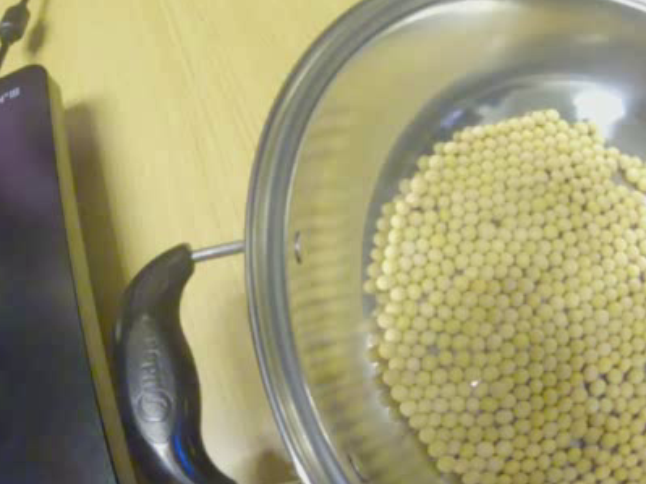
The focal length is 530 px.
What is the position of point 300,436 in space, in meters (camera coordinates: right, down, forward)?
(-0.004, 0.055, 0.122)

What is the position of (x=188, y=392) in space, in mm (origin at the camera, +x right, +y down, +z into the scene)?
(-34, 44, 125)

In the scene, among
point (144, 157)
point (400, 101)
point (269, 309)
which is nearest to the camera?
point (269, 309)

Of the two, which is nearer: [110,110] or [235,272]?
[235,272]

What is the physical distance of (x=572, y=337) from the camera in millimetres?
191

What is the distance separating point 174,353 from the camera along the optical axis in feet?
0.42

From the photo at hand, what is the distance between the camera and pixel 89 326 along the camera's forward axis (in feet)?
0.54

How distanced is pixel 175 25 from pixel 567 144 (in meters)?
0.24

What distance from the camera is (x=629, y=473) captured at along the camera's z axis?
16.5 cm

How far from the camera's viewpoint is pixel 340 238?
19.0cm

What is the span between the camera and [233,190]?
0.24 meters

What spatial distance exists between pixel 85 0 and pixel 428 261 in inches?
12.78

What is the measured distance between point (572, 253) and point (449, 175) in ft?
0.22

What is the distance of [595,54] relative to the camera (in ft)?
0.69

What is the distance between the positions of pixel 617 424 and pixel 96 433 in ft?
0.64

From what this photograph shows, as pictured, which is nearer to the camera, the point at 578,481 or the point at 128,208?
the point at 578,481

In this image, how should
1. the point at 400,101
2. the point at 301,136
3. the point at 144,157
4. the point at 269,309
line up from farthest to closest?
1. the point at 144,157
2. the point at 400,101
3. the point at 301,136
4. the point at 269,309

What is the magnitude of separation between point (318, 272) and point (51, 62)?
0.852 ft

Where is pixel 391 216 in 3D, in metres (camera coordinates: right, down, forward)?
(0.029, -0.013, 0.220)

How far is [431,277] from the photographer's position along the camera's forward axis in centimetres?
20.7

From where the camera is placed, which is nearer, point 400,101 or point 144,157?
point 400,101

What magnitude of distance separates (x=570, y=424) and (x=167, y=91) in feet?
0.88

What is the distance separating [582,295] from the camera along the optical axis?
0.654ft
